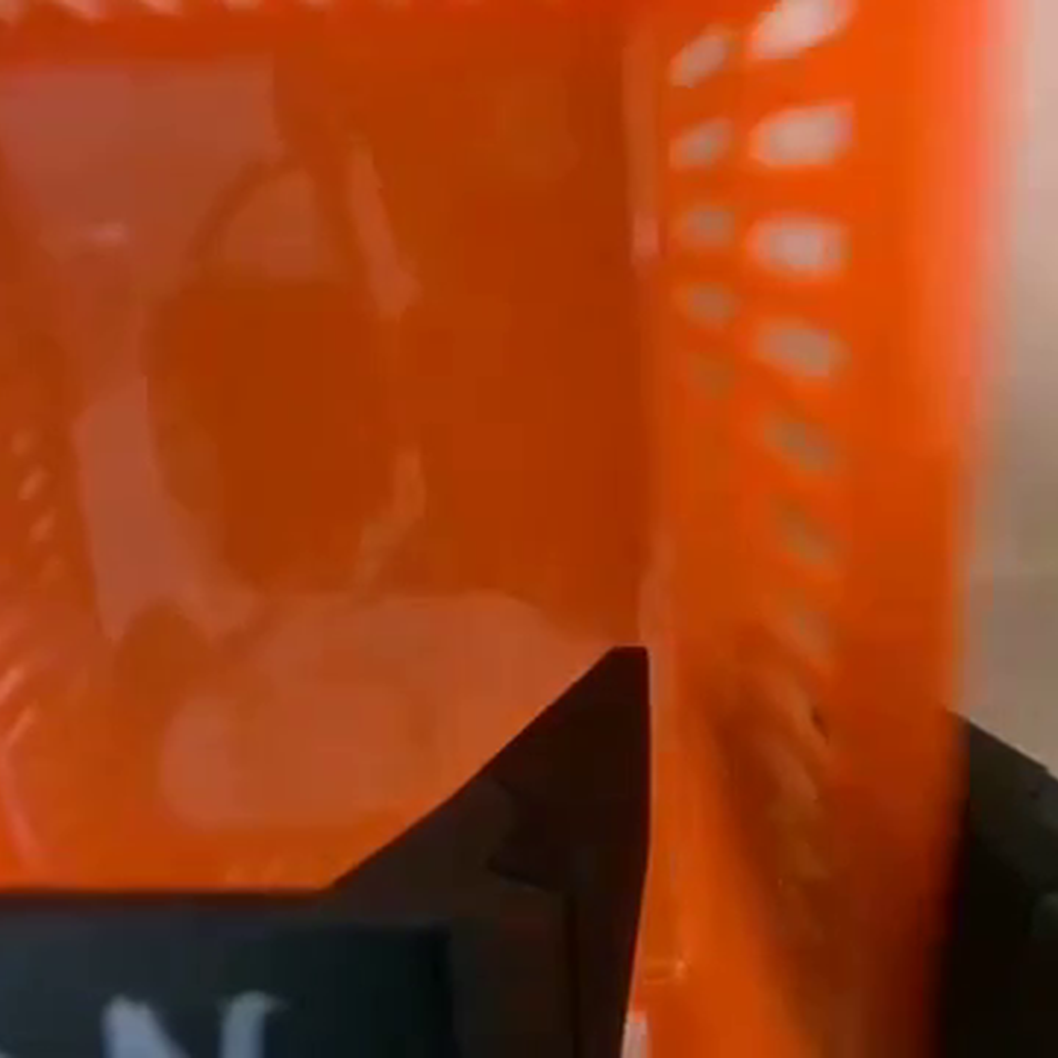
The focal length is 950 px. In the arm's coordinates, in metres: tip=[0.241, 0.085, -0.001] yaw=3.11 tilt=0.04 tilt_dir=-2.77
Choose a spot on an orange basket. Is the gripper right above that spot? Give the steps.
Orange basket: at (645, 224)
Where the gripper would land: (719, 628)
Gap right in the image ≈ -0.010 m
Gap up in the image ≈ 0.051 m
Image right, in the arm's axes = (cos(yaw), sin(yaw)) = (cos(3.11), sin(3.11)) = (-1.000, 0.032)
Image up, in the arm's axes = (-sin(yaw), cos(yaw)) = (-0.032, -1.000)
Move = gap right × image right + gap up × image up = -0.010 × (-1.000, 0.032) + 0.051 × (-0.032, -1.000) = (0.008, -0.051) m
Target = tip + move = (0.241, 0.085) + (0.008, -0.051) = (0.249, 0.034) m
Distance to move = √(0.008² + (-0.051)²) = 0.052 m
Lined up (within 0.02 m)? 0.052 ≥ 0.02, so no
